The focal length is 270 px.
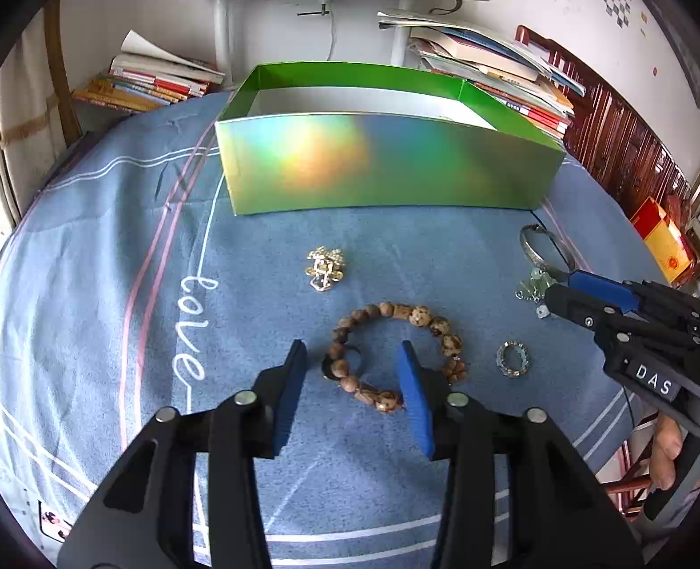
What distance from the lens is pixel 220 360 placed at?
12.2 cm

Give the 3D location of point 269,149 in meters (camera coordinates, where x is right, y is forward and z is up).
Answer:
(-0.046, 0.139, 0.078)

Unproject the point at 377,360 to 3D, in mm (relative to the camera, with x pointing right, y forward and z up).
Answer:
(14, 131, -37)

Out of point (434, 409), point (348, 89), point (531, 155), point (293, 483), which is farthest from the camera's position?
point (348, 89)

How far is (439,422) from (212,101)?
47.6 cm

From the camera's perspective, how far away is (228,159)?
13.8 centimetres

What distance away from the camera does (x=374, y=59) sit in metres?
0.45

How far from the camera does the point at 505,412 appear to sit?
116 millimetres

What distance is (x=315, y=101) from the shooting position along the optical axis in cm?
27.8

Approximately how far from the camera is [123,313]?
126mm

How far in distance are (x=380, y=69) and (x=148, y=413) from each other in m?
0.39

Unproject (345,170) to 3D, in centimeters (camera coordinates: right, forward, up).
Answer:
(-0.3, 16.1, 7.2)

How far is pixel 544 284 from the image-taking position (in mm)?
166

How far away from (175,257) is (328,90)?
0.26m

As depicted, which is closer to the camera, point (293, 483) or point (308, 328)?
point (293, 483)

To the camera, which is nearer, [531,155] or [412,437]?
[412,437]

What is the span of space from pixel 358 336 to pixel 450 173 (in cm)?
13.0

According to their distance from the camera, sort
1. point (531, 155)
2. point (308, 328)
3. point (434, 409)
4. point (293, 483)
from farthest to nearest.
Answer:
point (531, 155) → point (308, 328) → point (293, 483) → point (434, 409)

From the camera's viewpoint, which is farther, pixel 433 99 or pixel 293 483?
pixel 433 99

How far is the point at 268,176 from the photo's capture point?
0.15 meters

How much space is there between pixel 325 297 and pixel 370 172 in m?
0.09

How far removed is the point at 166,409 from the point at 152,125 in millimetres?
434

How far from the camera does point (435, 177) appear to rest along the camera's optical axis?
0.18 m
